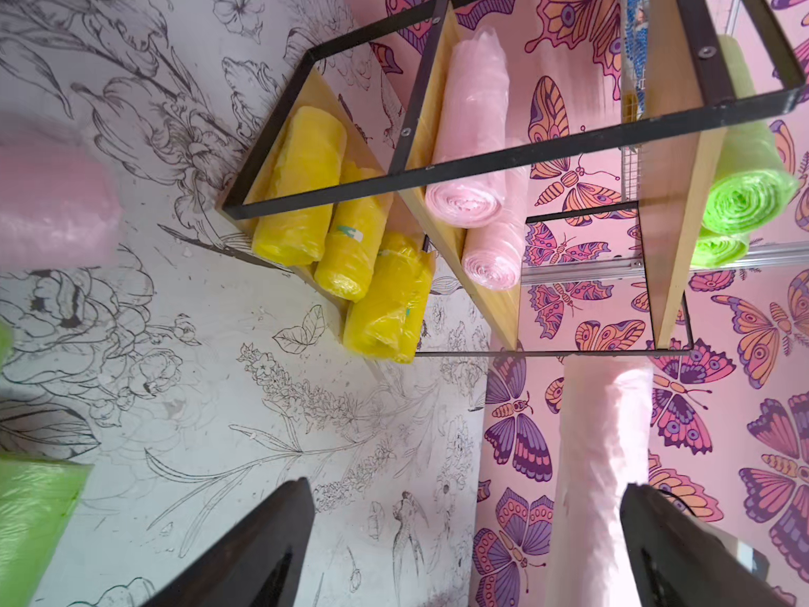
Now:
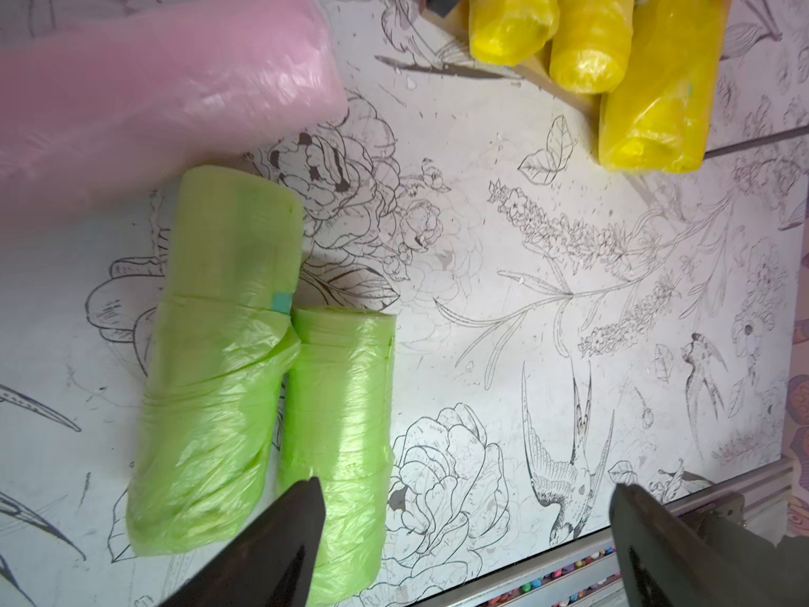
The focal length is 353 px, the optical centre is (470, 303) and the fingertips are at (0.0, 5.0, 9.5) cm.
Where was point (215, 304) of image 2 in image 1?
out of view
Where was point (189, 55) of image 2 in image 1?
out of view
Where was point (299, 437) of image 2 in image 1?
out of view
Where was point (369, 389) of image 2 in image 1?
[22, 555]
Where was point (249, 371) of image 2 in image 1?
out of view
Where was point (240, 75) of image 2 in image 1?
[3, 221]
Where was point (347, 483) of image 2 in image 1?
out of view
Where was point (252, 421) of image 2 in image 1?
out of view
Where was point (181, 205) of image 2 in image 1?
out of view
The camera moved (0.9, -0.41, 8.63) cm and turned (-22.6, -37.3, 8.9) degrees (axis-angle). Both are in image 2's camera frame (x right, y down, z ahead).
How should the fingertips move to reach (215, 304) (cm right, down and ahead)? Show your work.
Match in image 1: out of view, so can't triangulate
Estimated depth ≈ 13.8 cm
Right of the camera = (x − centre x) × depth / focal length = (215 − 470) × 13.8 / 353 = -10.0 cm
Down from the camera = (y − centre y) × depth / focal length = (304 − 303) × 13.8 / 353 = 0.0 cm
From the fingertips = (right, down, depth) − fingertips = (-10.0, 0.0, 13.8) − (0.0, 5.0, 9.5) = (-10.0, -5.0, 4.3) cm
Between the fingers? no
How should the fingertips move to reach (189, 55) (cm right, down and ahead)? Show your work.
Match in image 1: out of view, so can't triangulate
Estimated depth ≈ 13.3 cm
Right of the camera ≈ -10.6 cm
Down from the camera ≈ -8.8 cm
From the fingertips = (right, down, depth) − fingertips = (-10.6, -8.8, 13.3) − (0.0, 5.0, 9.5) = (-10.6, -13.8, 3.8) cm
Between the fingers? no
